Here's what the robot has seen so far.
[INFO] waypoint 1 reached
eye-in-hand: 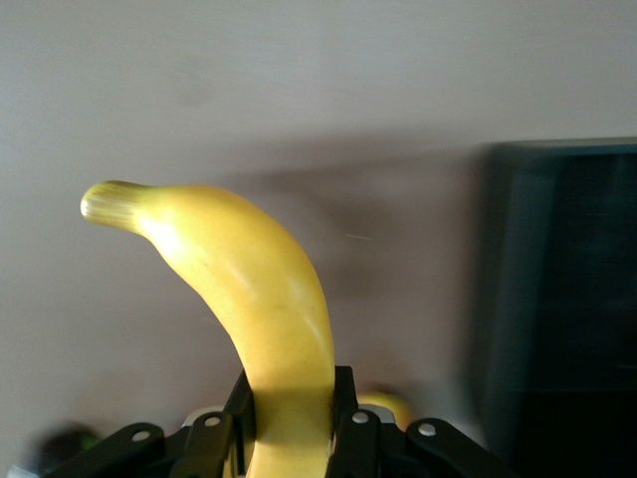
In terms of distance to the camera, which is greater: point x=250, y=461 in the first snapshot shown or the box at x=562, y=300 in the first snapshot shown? box at x=562, y=300 in the first snapshot shown
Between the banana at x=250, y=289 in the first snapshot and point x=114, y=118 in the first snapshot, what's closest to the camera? banana at x=250, y=289 in the first snapshot
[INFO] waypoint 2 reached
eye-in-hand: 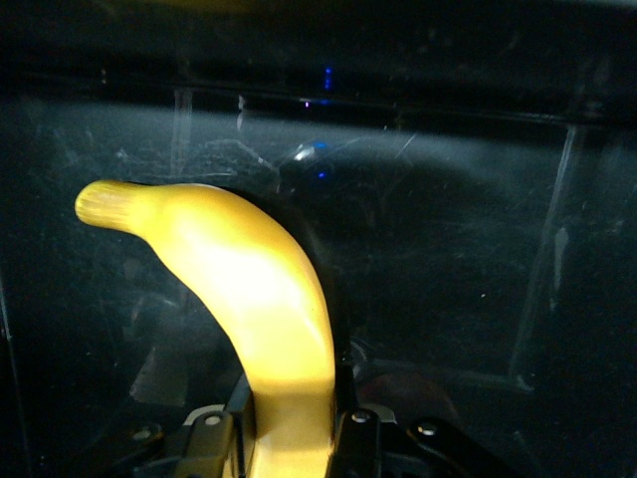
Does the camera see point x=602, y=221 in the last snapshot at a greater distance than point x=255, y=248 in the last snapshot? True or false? true
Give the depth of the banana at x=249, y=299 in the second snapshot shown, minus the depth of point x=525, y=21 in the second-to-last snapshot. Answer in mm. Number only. -115
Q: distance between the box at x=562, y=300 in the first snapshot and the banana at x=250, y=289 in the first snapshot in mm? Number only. 292
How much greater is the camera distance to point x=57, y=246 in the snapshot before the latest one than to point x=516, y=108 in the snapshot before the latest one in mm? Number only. 50
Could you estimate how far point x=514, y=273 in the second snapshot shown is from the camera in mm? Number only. 157
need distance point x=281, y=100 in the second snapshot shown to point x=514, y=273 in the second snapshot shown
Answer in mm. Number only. 115
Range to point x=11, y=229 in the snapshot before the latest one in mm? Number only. 309
